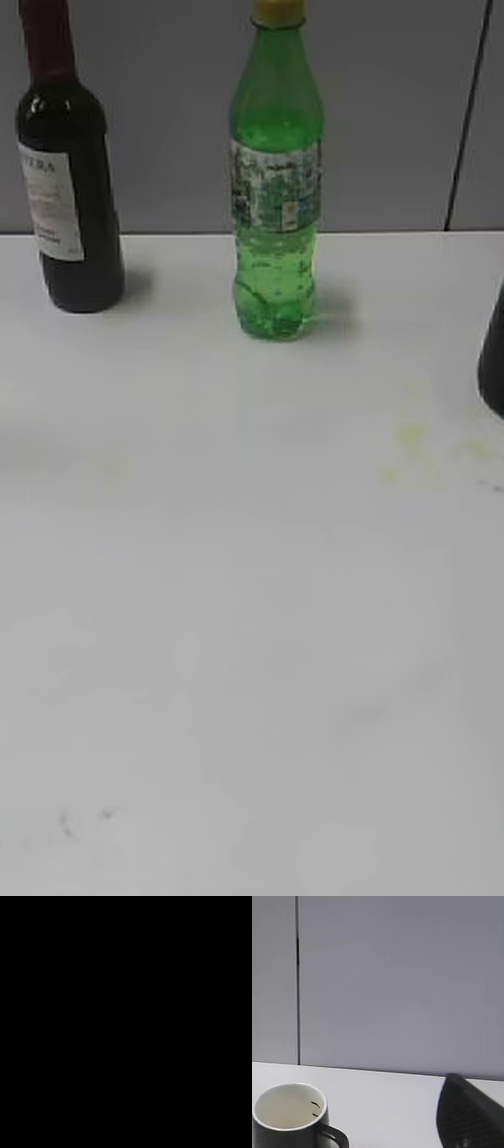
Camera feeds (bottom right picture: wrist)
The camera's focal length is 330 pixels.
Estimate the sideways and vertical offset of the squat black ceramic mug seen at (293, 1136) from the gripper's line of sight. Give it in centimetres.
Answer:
left: 4.6, then down: 14.5
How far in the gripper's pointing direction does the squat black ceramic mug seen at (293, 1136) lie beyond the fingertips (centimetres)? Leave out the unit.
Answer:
14.8
